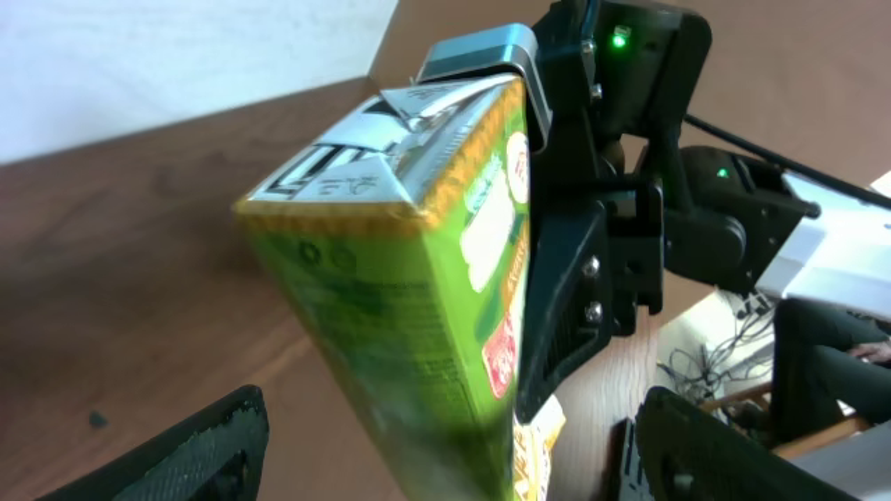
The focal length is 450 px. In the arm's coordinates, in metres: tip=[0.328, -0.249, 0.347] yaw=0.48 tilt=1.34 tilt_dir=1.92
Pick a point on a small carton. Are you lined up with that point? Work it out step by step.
Small carton: at (384, 221)
Where the gripper would land if lowered straight down: (444, 410)
Offset right in the picture ≈ -0.031 m
Offset up in the picture ≈ -0.002 m
Picture right, in the arm's axes = (cos(yaw), sin(yaw)) = (cos(0.48), sin(0.48)) = (0.887, 0.462)
Picture up, in the arm's axes = (-sin(yaw), cos(yaw)) = (-0.462, 0.887)
Move = offset right · picture right + offset up · picture up = -0.031 · (0.887, 0.462) + (-0.002) · (-0.462, 0.887) = (-0.027, -0.016) m
New position = tip + move = (0.328, -0.249) + (-0.027, -0.016) = (0.301, -0.265) m
Length of the move = √((-0.027)² + (-0.016)²) = 0.031 m
Lined up (within 0.02 m)? 0.031 ≥ 0.02, so no
